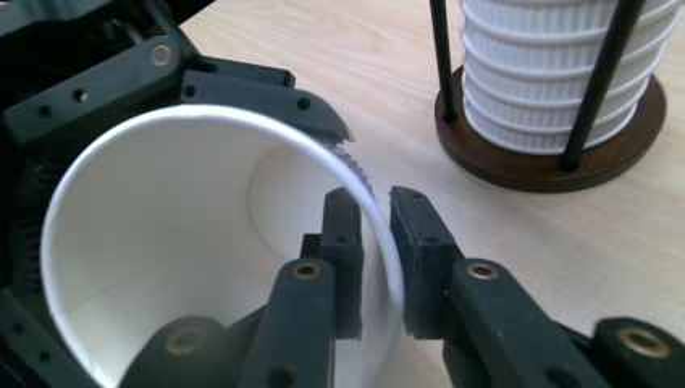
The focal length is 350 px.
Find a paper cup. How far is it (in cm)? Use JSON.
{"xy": [186, 206], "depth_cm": 10.7}
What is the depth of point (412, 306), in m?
0.075
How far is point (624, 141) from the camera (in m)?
0.161
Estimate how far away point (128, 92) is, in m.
0.073
